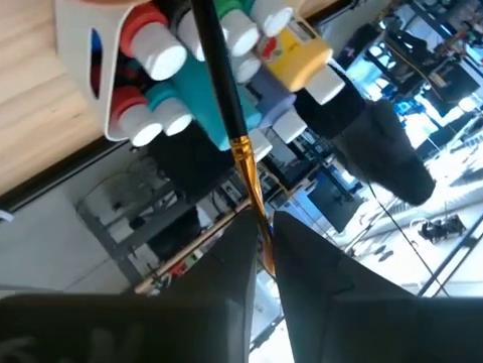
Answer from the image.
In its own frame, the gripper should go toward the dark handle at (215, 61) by 1 inch left and 2 inches up.
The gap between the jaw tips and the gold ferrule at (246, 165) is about 1 inch.
